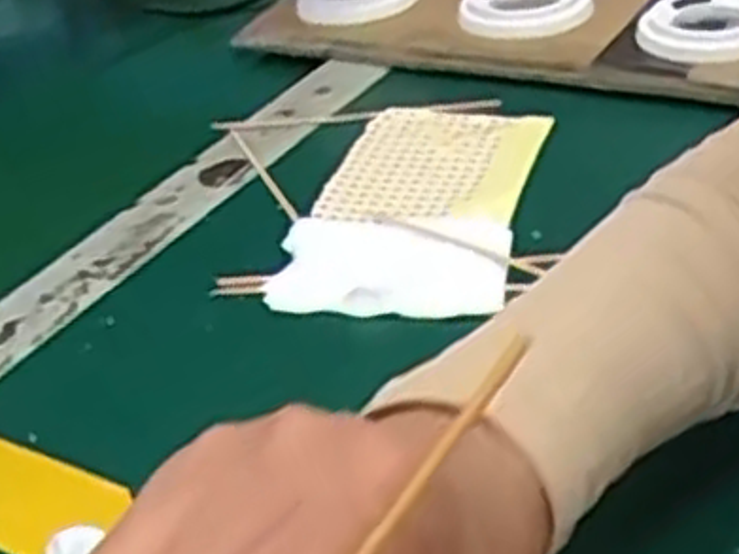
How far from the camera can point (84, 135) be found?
3.017 ft

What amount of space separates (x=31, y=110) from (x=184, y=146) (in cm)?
13.7

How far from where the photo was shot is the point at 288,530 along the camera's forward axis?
0.675 feet

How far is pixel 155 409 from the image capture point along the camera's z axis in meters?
0.468

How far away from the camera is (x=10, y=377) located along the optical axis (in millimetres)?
484

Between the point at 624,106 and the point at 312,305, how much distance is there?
0.675 ft

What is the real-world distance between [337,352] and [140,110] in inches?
18.47

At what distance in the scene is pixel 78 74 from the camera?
85.5 centimetres

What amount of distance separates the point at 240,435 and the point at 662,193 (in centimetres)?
18.6

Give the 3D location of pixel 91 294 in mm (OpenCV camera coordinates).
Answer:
(-118, 7, 531)

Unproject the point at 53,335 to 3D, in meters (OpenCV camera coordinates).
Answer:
(-0.127, 0.023, 0.504)

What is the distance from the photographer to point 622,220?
1.187 ft

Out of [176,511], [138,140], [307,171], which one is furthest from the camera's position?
[138,140]

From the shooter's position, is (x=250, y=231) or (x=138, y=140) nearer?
(x=250, y=231)

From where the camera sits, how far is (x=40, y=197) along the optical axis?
0.951 metres

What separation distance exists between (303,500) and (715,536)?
19.3 centimetres

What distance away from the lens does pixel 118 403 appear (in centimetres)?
46.9

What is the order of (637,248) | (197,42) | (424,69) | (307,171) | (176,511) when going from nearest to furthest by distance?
(176,511)
(637,248)
(307,171)
(424,69)
(197,42)

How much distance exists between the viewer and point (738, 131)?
384 mm

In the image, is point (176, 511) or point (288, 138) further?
point (288, 138)

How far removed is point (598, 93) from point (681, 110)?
0.046 meters

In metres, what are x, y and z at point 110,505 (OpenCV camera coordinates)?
(-0.088, 0.077, 0.426)
